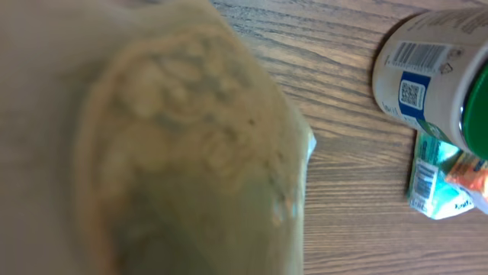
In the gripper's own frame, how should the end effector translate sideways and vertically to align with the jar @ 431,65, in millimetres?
90 millimetres right / 54 millimetres up
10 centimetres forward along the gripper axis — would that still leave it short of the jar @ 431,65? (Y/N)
N
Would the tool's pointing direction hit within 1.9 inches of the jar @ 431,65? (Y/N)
N
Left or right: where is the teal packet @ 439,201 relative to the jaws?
right
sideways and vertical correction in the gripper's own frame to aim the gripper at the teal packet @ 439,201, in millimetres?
144 millimetres right / 46 millimetres down
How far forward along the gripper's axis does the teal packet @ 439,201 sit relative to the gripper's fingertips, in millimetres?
roughly 73 millimetres
